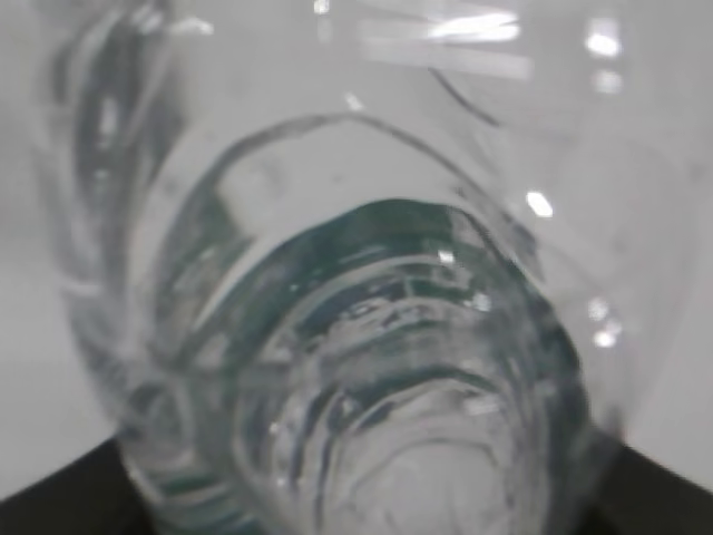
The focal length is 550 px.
Given pixel [674, 410] and pixel [23, 81], the farther one from the lens is pixel [674, 410].
The distance from the camera to pixel [86, 281] exceeds that to pixel [20, 475] by 3.9 cm.
The estimated depth of pixel [28, 104] from the camera is 28.9 cm.
